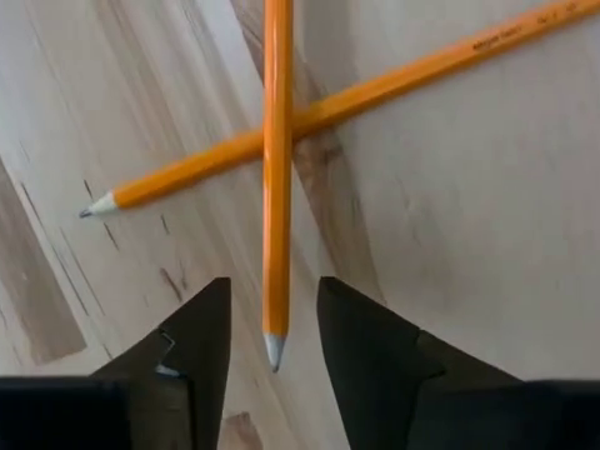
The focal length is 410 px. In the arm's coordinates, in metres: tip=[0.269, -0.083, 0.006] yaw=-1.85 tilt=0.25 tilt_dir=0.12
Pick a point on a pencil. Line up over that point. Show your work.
Pencil: at (424, 68)
Going straight down, the gripper lands at: (283, 291)
Error right in the image: about 0.040 m
Error up in the image: about 0.064 m
Image right, in the arm's axes = (cos(yaw), sin(yaw)) = (cos(-1.85), sin(-1.85)) = (-0.276, -0.961)
Image up, in the arm's axes = (-sin(yaw), cos(yaw)) = (0.961, -0.276)
Move = error right * image right + error up * image up = 0.040 * (-0.276, -0.961) + 0.064 * (0.961, -0.276) = (0.050, -0.056) m
Goal = tip + move = (0.269, -0.083) + (0.050, -0.056) = (0.319, -0.139) m
Distance to move = sqrt(0.050^2 + (-0.056)^2) = 0.075 m
Already lined up (within 0.02 m)? 0.075 >= 0.02, so no
